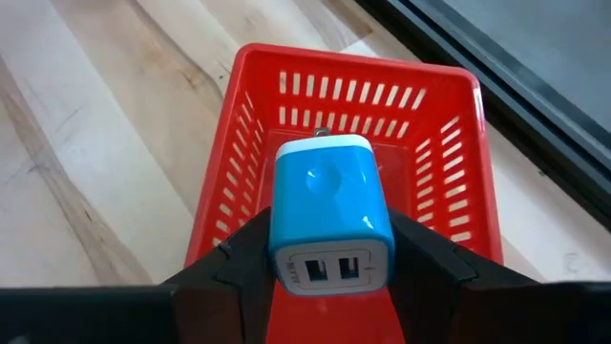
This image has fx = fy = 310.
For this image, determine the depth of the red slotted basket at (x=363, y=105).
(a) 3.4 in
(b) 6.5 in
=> (b) 6.5 in
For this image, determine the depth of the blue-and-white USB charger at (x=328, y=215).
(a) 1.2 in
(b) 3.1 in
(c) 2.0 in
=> (b) 3.1 in
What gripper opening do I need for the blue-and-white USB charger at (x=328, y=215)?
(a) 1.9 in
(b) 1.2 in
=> (b) 1.2 in
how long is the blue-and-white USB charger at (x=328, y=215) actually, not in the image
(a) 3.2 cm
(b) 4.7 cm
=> (b) 4.7 cm
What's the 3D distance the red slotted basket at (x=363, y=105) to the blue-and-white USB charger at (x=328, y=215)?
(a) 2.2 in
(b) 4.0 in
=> (b) 4.0 in
